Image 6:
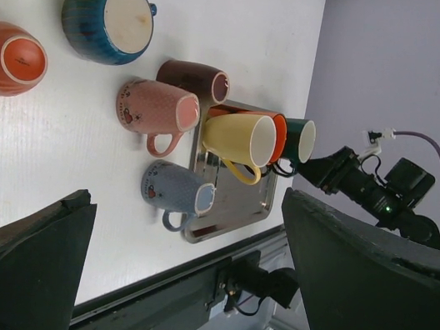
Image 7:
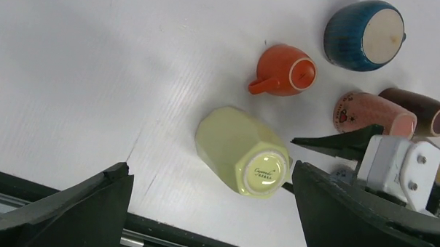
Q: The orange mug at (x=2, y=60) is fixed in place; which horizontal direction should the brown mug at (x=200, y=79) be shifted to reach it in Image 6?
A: left
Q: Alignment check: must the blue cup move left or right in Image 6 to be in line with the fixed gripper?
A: right
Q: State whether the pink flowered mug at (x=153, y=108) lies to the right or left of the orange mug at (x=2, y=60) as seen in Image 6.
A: right
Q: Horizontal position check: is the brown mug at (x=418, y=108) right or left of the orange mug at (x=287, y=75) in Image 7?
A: right
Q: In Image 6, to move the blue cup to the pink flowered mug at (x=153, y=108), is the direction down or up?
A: down
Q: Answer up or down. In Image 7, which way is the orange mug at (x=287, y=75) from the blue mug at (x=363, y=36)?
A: down
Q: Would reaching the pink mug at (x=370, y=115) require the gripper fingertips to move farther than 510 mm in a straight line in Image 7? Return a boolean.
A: false
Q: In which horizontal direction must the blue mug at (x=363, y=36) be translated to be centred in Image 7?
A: left
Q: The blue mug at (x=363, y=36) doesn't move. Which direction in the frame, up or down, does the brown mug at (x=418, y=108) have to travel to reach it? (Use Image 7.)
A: up
